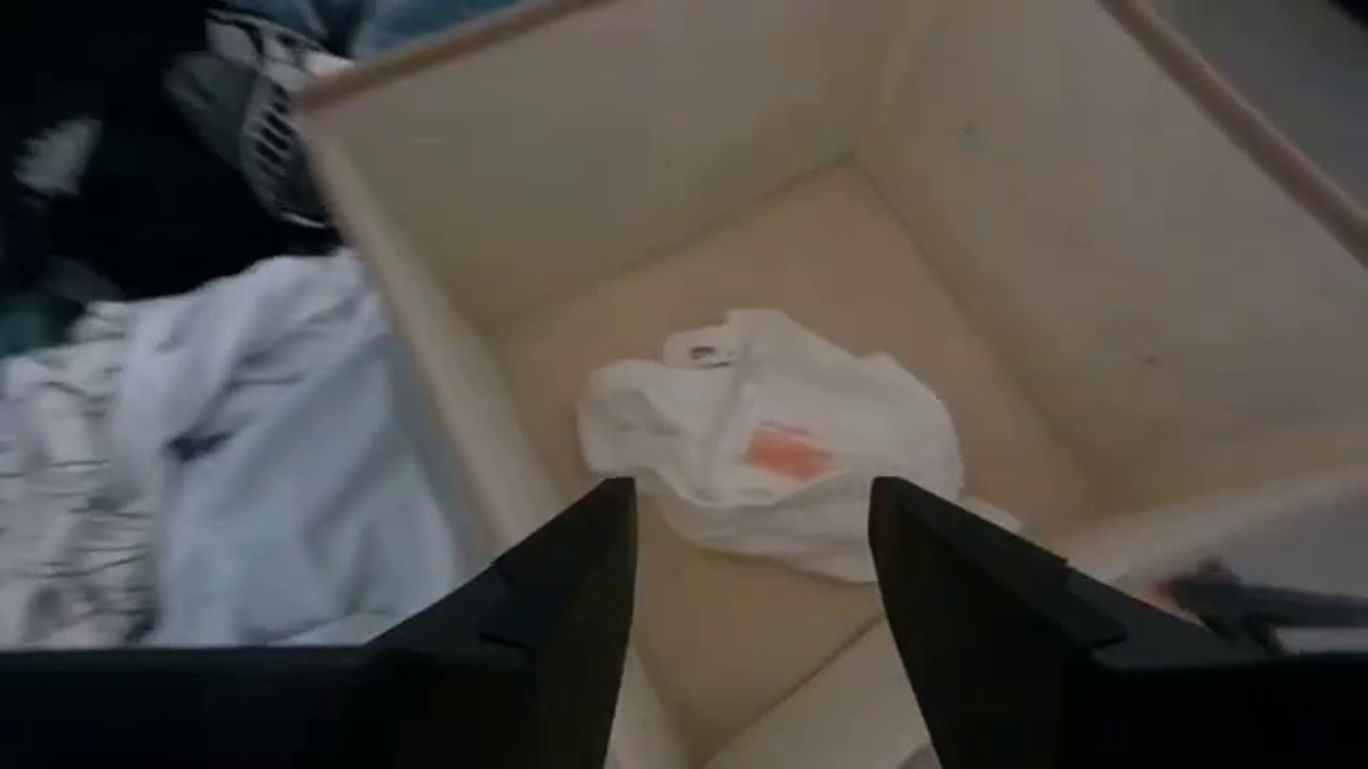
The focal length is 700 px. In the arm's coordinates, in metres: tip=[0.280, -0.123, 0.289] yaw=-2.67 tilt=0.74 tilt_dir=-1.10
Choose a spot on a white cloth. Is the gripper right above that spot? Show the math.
White cloth: at (776, 436)
Where the gripper would land: (708, 617)
Error right in the picture ≈ 0.035 m
Error up in the picture ≈ 0.088 m
Picture right, in the arm's axes = (cos(yaw), sin(yaw)) = (cos(-2.67), sin(-2.67)) = (-0.891, -0.454)
Picture up, in the arm's axes = (-sin(yaw), cos(yaw)) = (0.454, -0.891)
Move = error right · picture right + error up · picture up = 0.035 · (-0.891, -0.454) + 0.088 · (0.454, -0.891) = (0.009, -0.094) m
New position = tip + move = (0.280, -0.123) + (0.009, -0.094) = (0.289, -0.217) m
Distance to move = √(0.009² + (-0.094)²) = 0.094 m
Lined up (within 0.02 m)? 0.094 ≥ 0.02, so no
